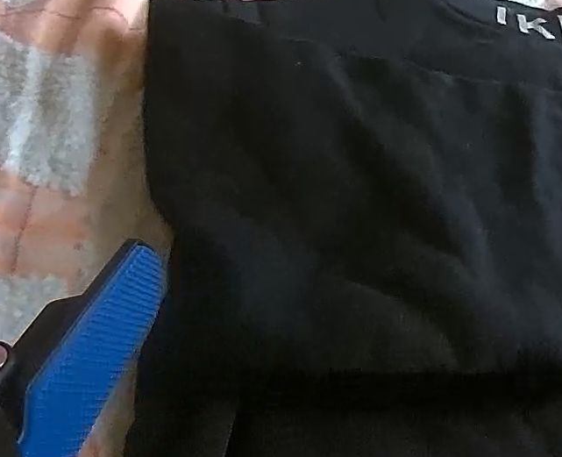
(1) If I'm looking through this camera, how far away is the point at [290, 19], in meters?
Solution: 0.234 m, roughly.
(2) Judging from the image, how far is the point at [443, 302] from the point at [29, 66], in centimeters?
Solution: Just about 19.9 cm.
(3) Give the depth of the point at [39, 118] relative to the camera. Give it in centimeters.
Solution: I'd estimate 20.9 cm.
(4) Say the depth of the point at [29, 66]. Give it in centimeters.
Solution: About 22.2 cm from the camera.
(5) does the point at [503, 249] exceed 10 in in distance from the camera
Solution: no
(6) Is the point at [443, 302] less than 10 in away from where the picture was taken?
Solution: yes
